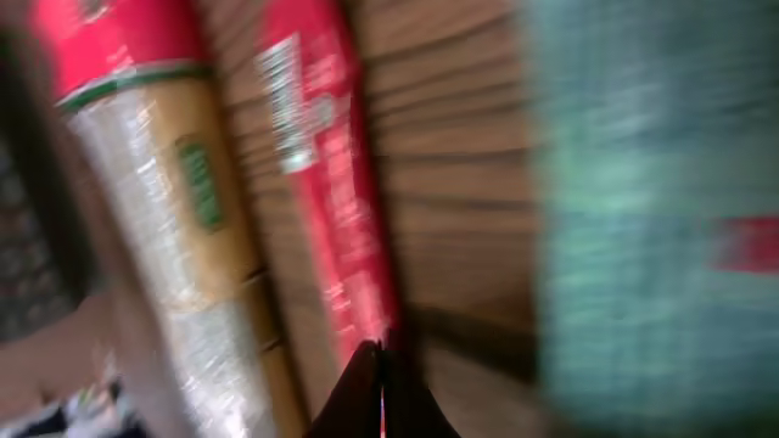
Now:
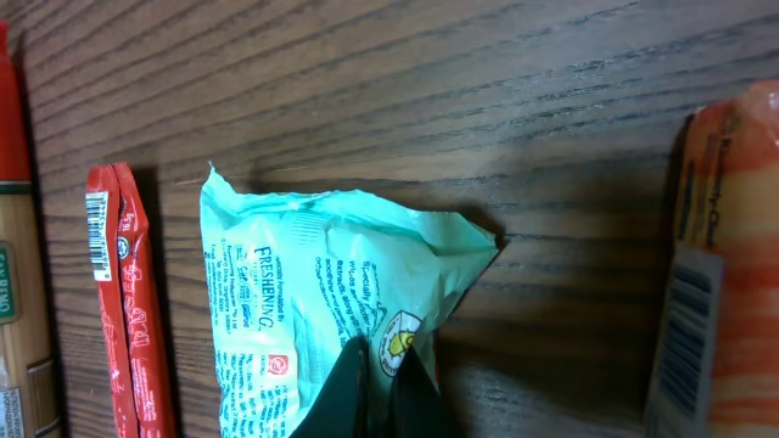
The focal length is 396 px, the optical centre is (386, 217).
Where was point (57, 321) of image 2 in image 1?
[260, 233]
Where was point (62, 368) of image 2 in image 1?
[273, 282]
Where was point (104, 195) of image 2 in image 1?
[291, 39]
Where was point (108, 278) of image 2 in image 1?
[306, 162]
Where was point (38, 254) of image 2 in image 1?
[226, 156]
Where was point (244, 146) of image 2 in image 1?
out of view
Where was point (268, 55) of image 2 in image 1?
out of view
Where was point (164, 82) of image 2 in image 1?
out of view
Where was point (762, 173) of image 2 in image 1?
out of view
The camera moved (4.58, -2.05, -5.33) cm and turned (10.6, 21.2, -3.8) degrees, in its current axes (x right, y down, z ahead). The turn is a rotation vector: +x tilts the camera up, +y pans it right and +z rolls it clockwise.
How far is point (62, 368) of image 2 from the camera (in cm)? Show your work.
In image 1: (273, 282)
Lens distortion: small
With the camera's turn undone = (273, 282) rotated by (-10.6, -21.2, 3.8) degrees = (65, 369)
Disparity in x = 65 - 62 = 3 px, too small to triangulate
Estimated depth ≈ 17.5 cm
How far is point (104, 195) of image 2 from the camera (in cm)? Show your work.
In image 1: (291, 39)
Lens distortion: small
With the camera's turn undone = (291, 39) rotated by (-10.6, -21.2, 3.8) degrees = (138, 89)
Disparity in y = 89 - 195 = -106 px
Pixels from centre = 89 - 217 = -128 px
Depth = (focal length * move down - pixels from centre * move ahead) / disparity = (396 * (-2.05) - (-128) * (-5.33)) / (-106) = (-811.8 - 682.24) / (-106) = -1494.04 / (-106) = 14.1 cm
